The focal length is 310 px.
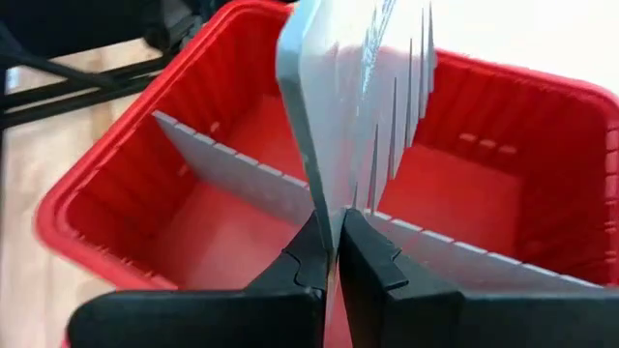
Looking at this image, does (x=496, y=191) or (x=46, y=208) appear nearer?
(x=46, y=208)

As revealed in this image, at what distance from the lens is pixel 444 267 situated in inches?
14.23

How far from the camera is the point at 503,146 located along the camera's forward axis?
0.502 meters

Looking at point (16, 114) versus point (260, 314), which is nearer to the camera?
point (260, 314)

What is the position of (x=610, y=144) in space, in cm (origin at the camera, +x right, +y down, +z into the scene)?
(36.2, -3.4, 37.0)

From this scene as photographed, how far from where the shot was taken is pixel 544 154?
47.9 centimetres

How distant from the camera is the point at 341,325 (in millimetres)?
438

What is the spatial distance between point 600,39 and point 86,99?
3.866 ft

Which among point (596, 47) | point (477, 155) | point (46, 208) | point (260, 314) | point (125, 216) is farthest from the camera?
point (596, 47)

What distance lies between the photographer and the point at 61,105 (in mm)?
645

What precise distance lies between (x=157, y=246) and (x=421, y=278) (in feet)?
1.694

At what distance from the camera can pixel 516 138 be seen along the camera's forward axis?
480mm

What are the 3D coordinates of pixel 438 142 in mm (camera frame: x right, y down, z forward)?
(235, -55, 556)

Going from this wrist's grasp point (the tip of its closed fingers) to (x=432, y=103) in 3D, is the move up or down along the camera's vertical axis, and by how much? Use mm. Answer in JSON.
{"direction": "up", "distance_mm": 128}

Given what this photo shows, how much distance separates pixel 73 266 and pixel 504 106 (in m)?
0.701

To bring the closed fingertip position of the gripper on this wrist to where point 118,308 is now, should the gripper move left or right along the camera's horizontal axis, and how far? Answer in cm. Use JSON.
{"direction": "left", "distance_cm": 3.1}

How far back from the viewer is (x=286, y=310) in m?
0.036

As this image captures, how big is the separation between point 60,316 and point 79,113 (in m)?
0.403

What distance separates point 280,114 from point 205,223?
255 mm

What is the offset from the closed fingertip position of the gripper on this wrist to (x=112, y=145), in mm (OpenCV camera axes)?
(-243, -52, 267)

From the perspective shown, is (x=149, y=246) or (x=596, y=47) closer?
(x=149, y=246)

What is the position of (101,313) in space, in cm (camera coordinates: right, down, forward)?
(-2.3, 1.6, 3.5)

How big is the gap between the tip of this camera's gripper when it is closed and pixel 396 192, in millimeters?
451

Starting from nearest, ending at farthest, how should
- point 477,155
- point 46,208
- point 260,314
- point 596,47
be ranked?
1. point 260,314
2. point 46,208
3. point 477,155
4. point 596,47

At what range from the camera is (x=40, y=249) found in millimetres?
508

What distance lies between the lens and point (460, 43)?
2.389ft

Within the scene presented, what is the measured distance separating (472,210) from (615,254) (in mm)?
223
